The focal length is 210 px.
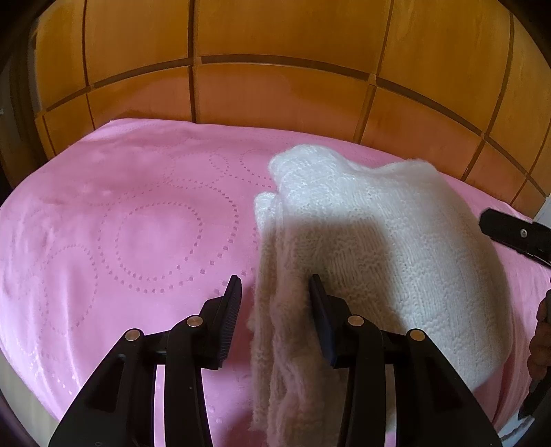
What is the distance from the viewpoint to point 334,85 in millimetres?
363

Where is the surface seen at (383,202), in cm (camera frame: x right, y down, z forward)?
(9.1, -2.2, 16.0)

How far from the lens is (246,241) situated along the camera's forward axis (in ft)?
0.64

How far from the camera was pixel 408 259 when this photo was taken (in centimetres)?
12.8

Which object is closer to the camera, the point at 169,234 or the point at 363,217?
the point at 363,217

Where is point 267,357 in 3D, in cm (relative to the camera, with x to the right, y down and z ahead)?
(-0.4, 7.4, 10.6)

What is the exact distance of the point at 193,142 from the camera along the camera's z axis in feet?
1.15

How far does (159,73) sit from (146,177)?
12.63 inches

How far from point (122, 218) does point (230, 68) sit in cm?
37.3

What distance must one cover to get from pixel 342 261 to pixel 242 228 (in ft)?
0.35

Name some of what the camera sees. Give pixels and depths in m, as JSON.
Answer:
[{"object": "pink blanket", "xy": [137, 240], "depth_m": 0.181}, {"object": "orange wooden panelled wall", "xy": [275, 86], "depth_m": 0.380}, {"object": "white knitted garment", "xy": [378, 248], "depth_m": 0.139}]

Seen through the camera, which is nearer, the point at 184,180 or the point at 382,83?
the point at 184,180

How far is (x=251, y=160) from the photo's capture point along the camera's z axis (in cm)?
30.6

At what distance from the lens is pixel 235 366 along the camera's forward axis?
0.12 meters

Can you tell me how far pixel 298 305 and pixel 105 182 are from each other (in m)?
0.33

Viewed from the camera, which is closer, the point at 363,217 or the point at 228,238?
the point at 363,217

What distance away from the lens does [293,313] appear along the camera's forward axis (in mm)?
108

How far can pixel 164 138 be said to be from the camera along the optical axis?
0.36m
